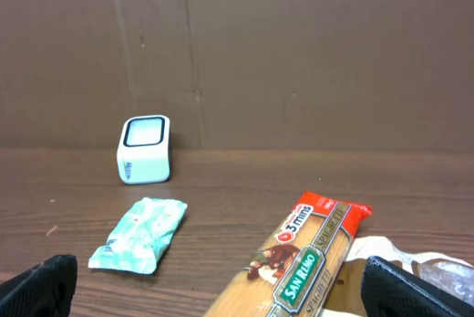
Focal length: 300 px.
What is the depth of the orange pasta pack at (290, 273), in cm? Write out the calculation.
Actual span ≈ 7.8 cm
Edges: (260, 249), (323, 301)
Apparent span = sqrt((323 - 260)^2 + (301 - 249)^2) = 82 px
Distance = focal length * actual span / apparent span = 300 * 7.8 / 82 = 28.5 cm
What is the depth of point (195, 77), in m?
0.601
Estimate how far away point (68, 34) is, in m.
0.614
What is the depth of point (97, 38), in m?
0.605
